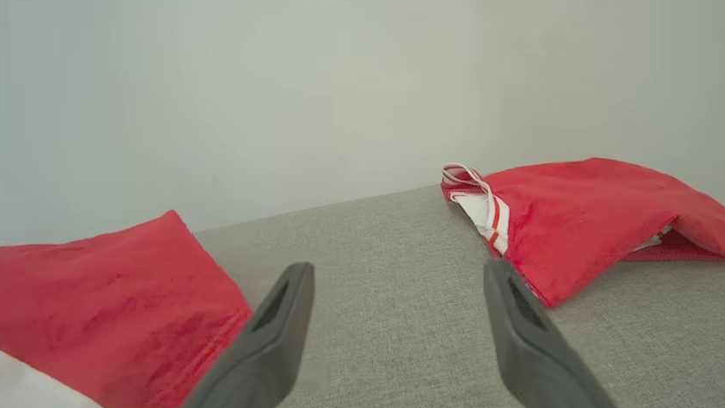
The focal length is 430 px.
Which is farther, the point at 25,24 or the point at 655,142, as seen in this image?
the point at 655,142

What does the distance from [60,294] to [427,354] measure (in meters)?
0.203

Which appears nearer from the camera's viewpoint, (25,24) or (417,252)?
(417,252)

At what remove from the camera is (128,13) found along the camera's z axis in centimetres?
57.3

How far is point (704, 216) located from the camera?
9.88 inches

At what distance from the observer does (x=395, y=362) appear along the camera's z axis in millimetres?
233

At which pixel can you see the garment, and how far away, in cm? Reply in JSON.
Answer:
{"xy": [76, 307], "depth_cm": 23.7}

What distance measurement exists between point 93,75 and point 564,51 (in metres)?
0.625

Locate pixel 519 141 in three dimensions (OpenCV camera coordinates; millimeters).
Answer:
(240, -96, 646)

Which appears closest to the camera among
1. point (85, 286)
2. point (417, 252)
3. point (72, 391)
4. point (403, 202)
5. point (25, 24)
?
point (72, 391)

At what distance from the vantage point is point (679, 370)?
194mm

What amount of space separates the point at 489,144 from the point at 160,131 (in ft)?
1.518

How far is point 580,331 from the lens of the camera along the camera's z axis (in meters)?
0.229

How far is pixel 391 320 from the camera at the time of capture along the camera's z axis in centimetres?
26.4

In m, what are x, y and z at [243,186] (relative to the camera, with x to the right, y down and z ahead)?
(-0.172, -0.024, 0.654)

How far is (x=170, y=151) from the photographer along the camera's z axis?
2.077 feet

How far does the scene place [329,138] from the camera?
634 millimetres

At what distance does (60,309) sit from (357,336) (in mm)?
160
